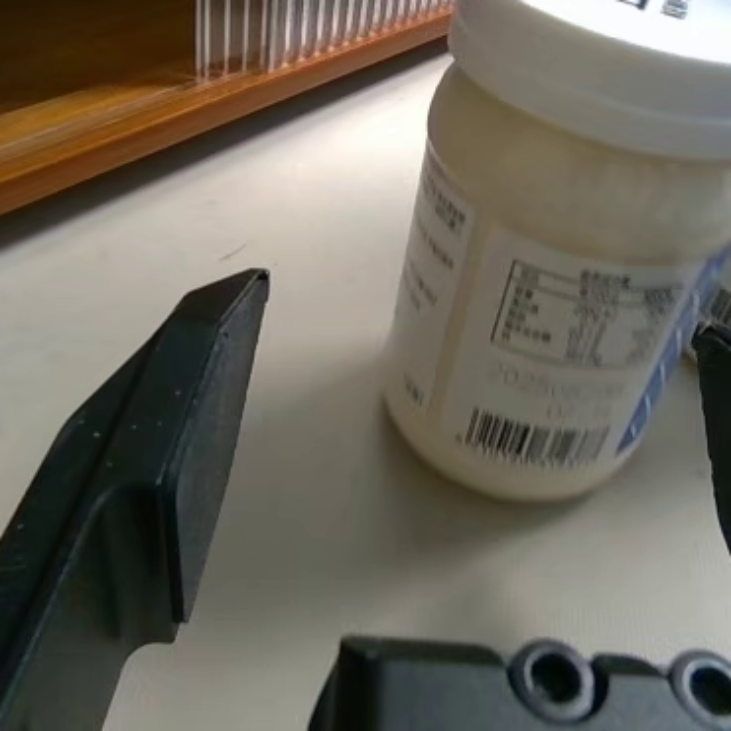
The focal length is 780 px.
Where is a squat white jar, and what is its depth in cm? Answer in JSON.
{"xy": [617, 95], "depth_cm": 11.0}
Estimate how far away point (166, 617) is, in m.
0.08
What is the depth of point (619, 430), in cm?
14.6
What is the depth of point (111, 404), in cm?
7.6
